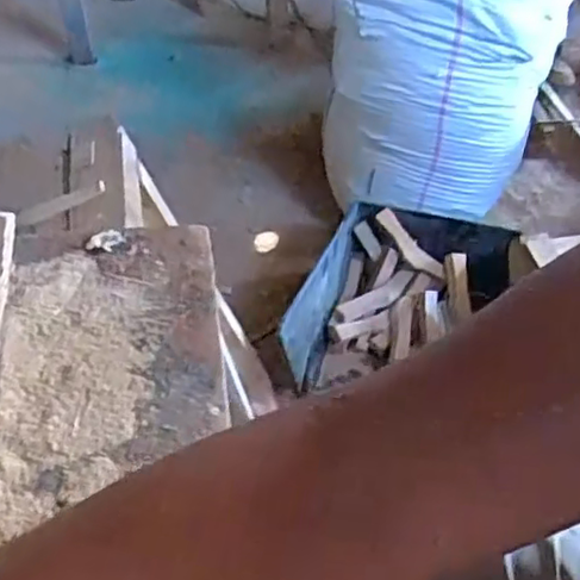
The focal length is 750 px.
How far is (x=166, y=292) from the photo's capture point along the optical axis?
0.495 m

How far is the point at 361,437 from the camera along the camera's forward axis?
10.32 inches

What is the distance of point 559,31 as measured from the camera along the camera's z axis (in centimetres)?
136.6

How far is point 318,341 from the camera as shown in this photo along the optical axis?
142.9 cm

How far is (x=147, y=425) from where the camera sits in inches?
16.76

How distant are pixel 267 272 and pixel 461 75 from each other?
62.8cm

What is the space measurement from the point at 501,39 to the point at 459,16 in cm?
10.3

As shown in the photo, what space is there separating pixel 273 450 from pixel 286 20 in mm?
2119

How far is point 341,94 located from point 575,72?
0.872m

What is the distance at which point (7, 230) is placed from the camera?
525 mm

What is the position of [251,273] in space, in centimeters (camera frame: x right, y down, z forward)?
(-8.3, -3.8, 170.2)

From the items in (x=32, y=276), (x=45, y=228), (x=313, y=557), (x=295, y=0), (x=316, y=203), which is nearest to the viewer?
(x=313, y=557)

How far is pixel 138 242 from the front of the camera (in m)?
0.530

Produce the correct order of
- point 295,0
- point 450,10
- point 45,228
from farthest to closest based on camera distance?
point 295,0, point 450,10, point 45,228

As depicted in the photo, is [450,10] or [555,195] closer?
[450,10]

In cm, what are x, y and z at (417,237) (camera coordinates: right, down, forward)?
(25.8, -10.6, 150.0)

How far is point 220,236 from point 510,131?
0.666 metres

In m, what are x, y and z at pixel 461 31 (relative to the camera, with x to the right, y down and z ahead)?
(0.303, -0.458, 1.289)

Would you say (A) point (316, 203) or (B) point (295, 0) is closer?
(A) point (316, 203)

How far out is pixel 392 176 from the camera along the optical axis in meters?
1.513

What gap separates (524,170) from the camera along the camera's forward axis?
1782mm

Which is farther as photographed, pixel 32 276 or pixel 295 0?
pixel 295 0

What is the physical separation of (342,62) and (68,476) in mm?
1180
